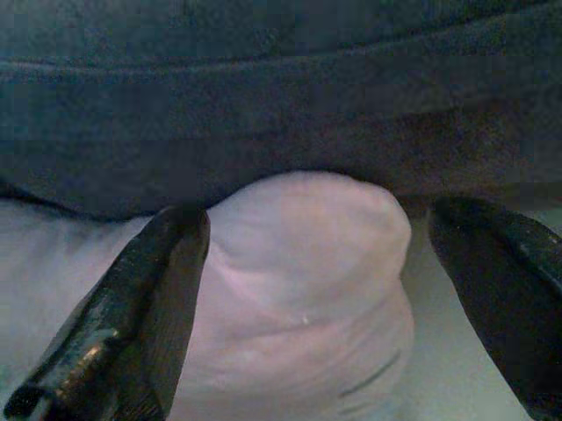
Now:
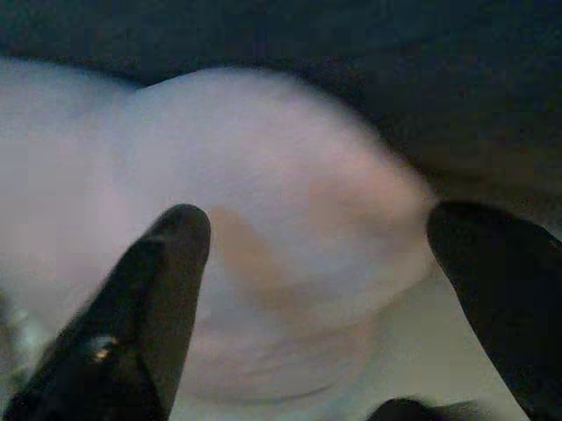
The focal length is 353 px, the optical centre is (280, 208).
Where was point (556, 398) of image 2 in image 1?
on the gripper
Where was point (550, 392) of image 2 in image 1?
on the gripper
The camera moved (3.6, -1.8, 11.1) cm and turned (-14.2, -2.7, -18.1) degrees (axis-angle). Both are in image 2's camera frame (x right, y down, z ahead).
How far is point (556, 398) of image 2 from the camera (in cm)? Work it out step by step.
Same point in image 1: it moves with the camera, so can't triangulate
Depth ~ 6.0 cm
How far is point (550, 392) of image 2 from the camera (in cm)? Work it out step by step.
Same point in image 1: it moves with the camera, so can't triangulate
Depth ~ 6.1 cm
